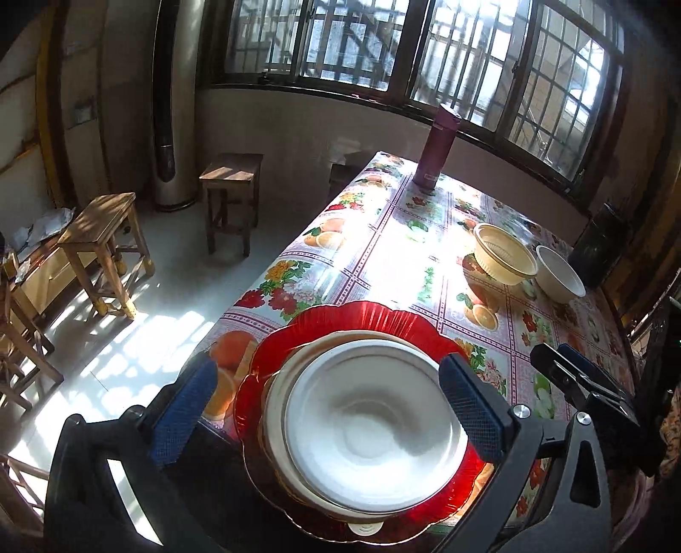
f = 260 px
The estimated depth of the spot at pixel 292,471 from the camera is 4.8 inches.
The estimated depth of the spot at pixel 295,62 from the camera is 46.4 inches.
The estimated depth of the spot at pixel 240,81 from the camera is 52.1 inches.
